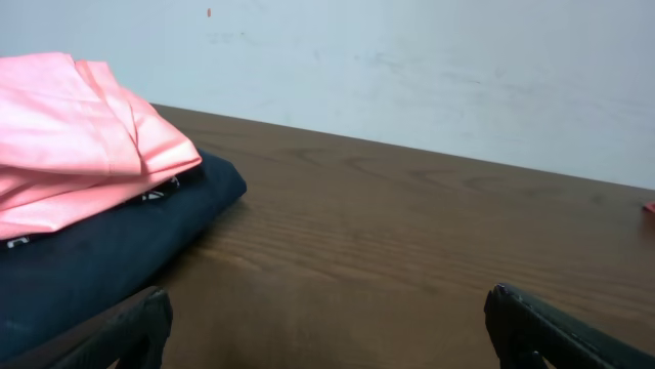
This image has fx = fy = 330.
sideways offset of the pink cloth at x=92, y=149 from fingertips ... left 148 mm
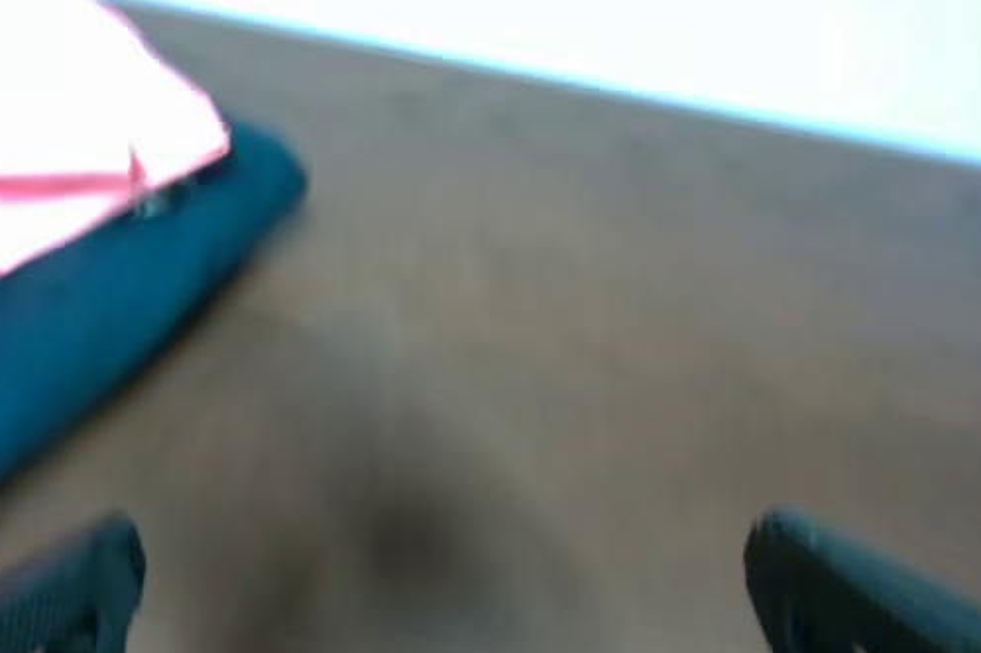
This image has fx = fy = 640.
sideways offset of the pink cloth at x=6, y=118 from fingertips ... left 159 mm
